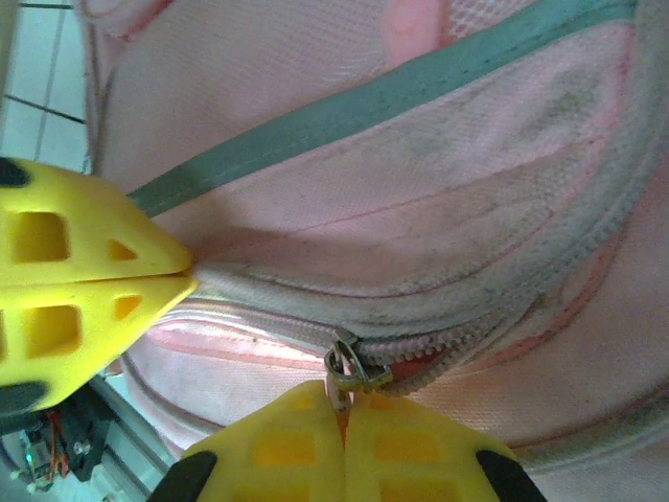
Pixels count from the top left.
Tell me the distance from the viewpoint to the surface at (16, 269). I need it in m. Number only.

0.080

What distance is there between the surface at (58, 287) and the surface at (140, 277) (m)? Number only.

0.018

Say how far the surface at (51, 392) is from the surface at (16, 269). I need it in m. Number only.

0.028

